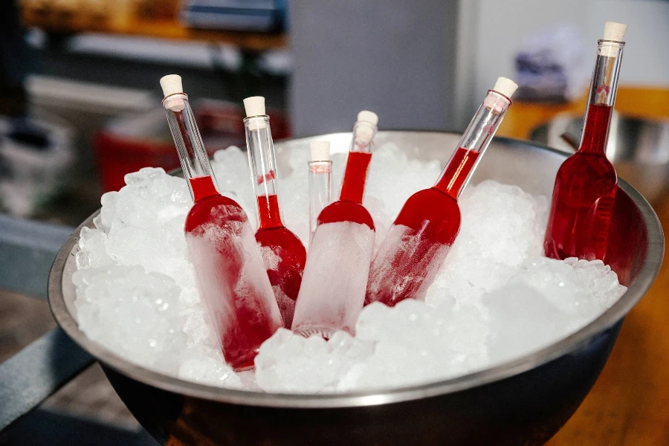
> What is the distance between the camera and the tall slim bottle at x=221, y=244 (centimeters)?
approx. 86.8 centimeters
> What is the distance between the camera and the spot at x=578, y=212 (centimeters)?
approx. 95.8 centimeters
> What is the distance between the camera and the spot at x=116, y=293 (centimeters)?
approx. 79.7 centimeters
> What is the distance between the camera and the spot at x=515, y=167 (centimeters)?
approx. 105.8 centimeters
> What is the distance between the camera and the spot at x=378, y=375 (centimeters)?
approx. 74.0 centimeters
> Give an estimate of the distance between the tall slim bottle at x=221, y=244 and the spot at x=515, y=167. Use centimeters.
approx. 36.1 centimeters
